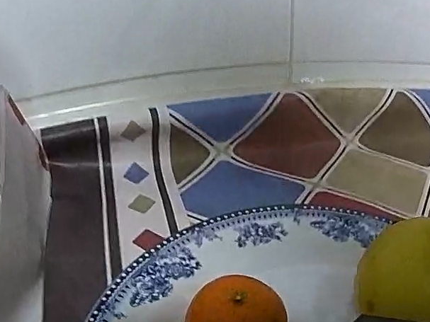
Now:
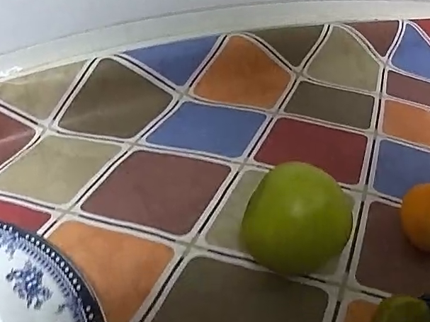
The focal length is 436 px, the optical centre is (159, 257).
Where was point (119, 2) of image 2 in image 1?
[404, 43]
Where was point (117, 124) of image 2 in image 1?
[411, 152]
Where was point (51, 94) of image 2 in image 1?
[361, 111]
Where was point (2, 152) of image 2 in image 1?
[316, 154]
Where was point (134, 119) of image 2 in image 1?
[420, 151]
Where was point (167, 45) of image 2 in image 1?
out of view
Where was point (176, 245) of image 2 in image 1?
out of view
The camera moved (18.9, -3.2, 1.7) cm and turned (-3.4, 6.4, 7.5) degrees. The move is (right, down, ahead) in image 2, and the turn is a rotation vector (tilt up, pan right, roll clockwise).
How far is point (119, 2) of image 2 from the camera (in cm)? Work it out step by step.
Match in image 1: (404, 43)
Lens distortion: too large to triangulate
Estimated depth ≈ 30.3 cm
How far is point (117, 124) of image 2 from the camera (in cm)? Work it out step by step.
Match in image 1: (411, 152)
Lens distortion: too large to triangulate
Estimated depth ≈ 31.0 cm
